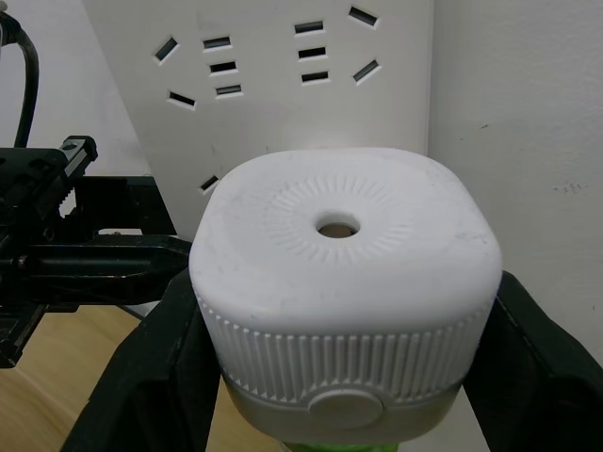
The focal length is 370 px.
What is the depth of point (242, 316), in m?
0.06
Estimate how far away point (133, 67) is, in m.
0.09
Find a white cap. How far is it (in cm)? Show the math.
Position in the image: (346, 338)
Endpoints: (198, 295), (494, 295)
Span in the image = 494 − 198 = 296 px
Real span ≈ 4.9 cm
Depth = focal length × real span / span in the image = 370 × 4.9 / 296 = 6.1 cm
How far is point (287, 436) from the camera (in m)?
0.07
